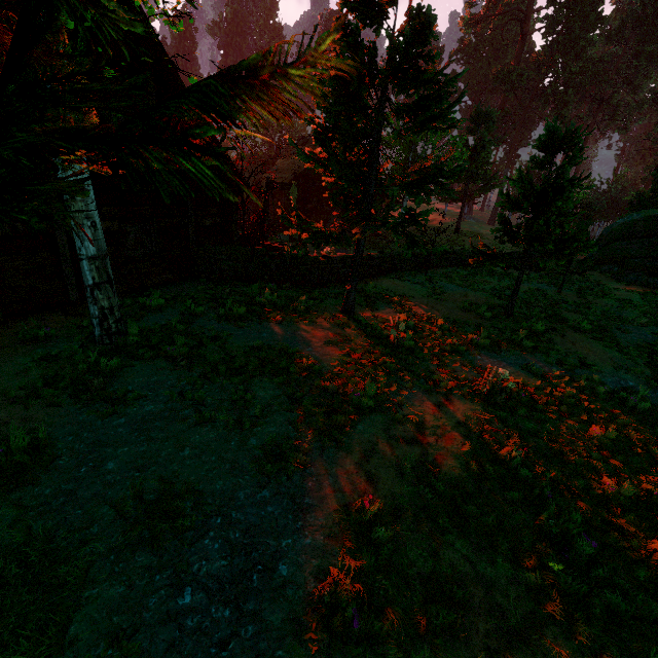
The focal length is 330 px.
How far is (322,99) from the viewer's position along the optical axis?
44.7 inches

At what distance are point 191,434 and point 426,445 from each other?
3.78 m

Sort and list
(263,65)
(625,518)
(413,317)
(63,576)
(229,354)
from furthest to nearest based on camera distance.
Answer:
1. (413,317)
2. (229,354)
3. (625,518)
4. (63,576)
5. (263,65)

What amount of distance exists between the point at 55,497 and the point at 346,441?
376 cm

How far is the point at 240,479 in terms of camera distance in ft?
14.0

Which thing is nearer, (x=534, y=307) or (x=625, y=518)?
(x=625, y=518)

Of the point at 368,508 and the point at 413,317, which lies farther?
the point at 413,317

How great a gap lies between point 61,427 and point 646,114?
8360 cm

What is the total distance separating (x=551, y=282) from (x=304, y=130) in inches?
2128

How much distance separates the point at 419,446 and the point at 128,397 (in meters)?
4.97

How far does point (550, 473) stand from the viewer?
513 centimetres

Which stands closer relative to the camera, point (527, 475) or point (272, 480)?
point (272, 480)

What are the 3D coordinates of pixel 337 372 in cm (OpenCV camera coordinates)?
(19, 94, 709)

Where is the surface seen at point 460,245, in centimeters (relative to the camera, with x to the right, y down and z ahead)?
(1200, -767, 3011)

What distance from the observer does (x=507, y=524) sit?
454 cm

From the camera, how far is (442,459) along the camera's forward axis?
5406 mm

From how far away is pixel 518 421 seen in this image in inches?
258

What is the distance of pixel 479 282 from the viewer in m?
17.6

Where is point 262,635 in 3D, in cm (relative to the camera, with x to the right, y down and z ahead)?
(-59, 273, 293)

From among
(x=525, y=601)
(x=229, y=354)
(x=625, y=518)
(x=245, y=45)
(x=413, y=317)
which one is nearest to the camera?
(x=525, y=601)

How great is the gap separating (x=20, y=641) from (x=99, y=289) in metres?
5.45

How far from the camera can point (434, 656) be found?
10.3 ft

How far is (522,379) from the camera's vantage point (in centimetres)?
803
